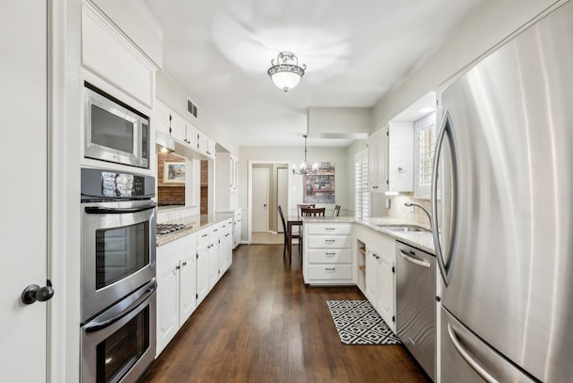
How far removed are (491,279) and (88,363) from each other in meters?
1.72

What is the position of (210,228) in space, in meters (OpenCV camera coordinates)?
(-0.92, 0.44, 3.23)

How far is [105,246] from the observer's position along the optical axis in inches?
52.7

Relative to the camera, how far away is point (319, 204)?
722cm

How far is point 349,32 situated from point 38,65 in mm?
1934

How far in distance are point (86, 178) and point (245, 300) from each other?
7.89 feet

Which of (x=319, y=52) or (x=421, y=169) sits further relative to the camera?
(x=421, y=169)

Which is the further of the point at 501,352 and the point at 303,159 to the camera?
the point at 303,159

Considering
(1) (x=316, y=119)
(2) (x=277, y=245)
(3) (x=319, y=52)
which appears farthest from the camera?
(2) (x=277, y=245)

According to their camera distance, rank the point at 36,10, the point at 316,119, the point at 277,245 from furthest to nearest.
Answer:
the point at 277,245
the point at 316,119
the point at 36,10

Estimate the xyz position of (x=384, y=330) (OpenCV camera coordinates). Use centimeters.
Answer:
(91, 128, 245)

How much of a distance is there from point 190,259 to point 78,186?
165 centimetres

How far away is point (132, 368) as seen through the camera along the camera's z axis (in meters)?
1.57

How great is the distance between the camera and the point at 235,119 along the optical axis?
451 cm

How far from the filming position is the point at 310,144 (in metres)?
6.84

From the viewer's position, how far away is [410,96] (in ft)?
8.90

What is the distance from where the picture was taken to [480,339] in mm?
1011

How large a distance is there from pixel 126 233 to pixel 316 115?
10.3 feet

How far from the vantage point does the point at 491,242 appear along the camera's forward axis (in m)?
0.95

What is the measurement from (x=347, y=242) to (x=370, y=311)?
944 millimetres

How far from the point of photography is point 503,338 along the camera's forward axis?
35.3 inches

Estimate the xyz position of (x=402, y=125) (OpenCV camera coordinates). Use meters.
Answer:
(1.42, -0.81, 3.23)

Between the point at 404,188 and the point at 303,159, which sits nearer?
the point at 404,188
